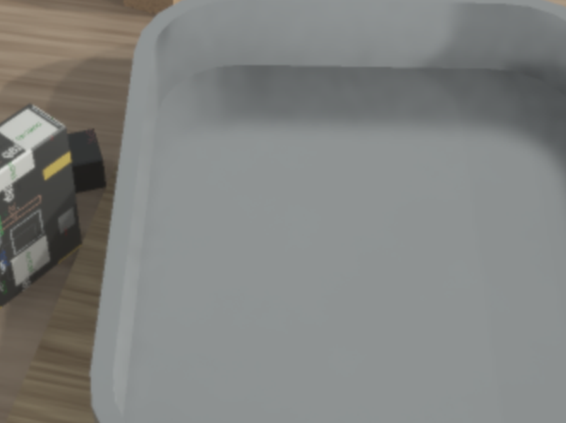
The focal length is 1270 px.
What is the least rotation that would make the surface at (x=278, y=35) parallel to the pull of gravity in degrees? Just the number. 0
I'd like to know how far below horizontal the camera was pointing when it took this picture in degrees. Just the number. 47
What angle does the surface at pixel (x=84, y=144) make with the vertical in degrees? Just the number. 90
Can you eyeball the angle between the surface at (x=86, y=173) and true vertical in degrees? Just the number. 0
